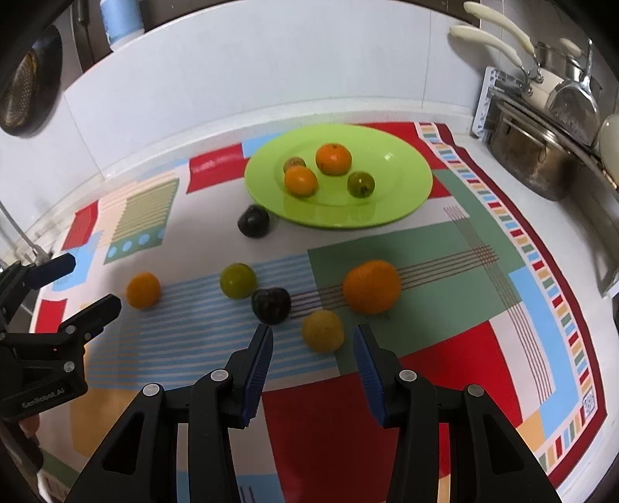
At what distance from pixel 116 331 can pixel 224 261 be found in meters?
0.14

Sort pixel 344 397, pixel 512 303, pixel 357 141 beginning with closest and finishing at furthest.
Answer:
1. pixel 344 397
2. pixel 512 303
3. pixel 357 141

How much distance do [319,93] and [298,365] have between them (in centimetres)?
34.9

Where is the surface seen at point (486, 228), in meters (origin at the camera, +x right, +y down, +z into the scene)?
(0.191, -0.041, 0.210)

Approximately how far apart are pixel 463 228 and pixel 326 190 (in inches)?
6.01

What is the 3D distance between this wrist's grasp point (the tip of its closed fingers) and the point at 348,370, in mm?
44

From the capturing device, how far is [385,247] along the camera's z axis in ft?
0.67

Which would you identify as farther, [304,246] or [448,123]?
[448,123]

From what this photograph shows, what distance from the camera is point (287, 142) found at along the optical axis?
11.55 inches

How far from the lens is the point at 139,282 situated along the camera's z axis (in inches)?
6.57

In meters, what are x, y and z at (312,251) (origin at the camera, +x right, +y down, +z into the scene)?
(0.000, -0.013, 0.206)

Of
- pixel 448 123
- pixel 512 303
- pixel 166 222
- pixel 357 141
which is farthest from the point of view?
pixel 448 123

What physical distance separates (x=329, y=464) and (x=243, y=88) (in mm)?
414

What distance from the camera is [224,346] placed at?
161 mm

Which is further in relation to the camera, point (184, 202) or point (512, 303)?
point (184, 202)

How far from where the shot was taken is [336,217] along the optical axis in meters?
0.20

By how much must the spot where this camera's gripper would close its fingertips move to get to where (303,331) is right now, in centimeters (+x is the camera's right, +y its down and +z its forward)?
(-0.8, 0.6, 2.2)

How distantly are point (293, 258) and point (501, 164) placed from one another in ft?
1.30

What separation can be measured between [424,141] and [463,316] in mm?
288

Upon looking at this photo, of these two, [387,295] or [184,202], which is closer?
[387,295]

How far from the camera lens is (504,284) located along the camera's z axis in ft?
0.56

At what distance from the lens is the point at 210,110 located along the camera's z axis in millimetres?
268

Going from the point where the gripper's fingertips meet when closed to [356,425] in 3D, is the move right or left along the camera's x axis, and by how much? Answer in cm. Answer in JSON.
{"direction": "right", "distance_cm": 2.7}

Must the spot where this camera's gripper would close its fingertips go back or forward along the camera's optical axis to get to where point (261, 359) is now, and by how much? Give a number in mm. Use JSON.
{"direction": "back", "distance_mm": 41}

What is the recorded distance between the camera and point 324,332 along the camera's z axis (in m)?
0.14

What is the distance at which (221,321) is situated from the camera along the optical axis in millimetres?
173

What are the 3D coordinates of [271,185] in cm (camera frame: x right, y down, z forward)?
(-4.5, -8.7, 24.4)
